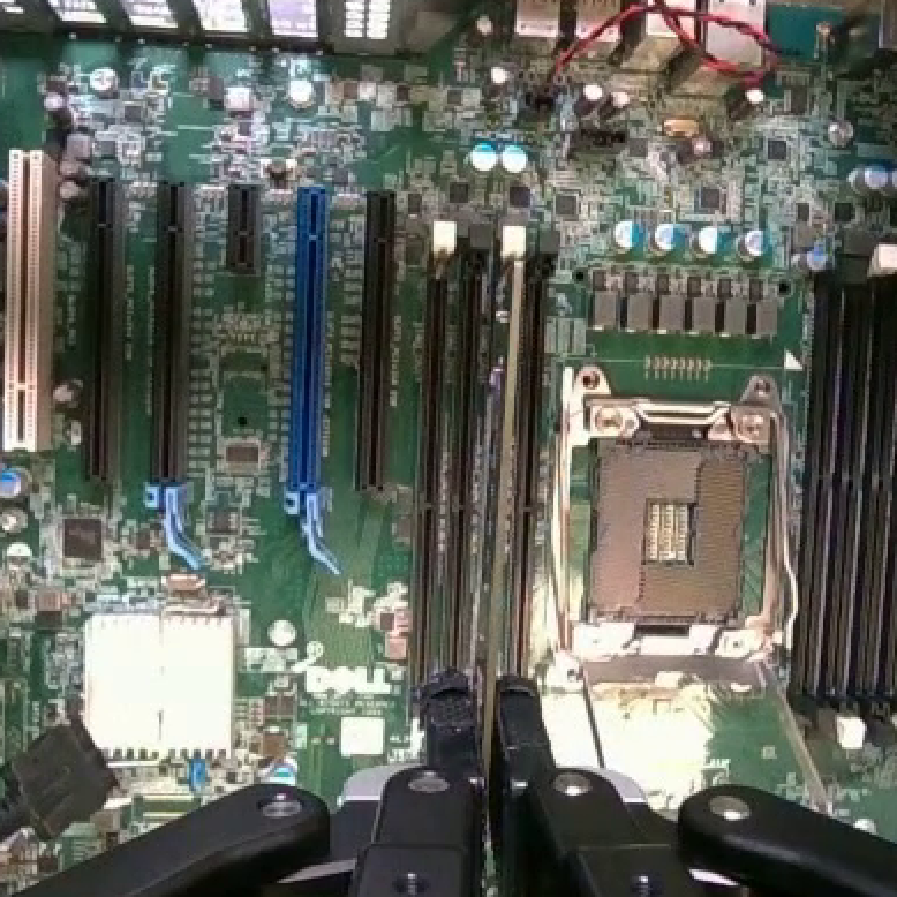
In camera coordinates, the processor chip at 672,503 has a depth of 288 millimeters.
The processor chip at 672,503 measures 48 millimeters across.
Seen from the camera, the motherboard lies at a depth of 279 millimeters.
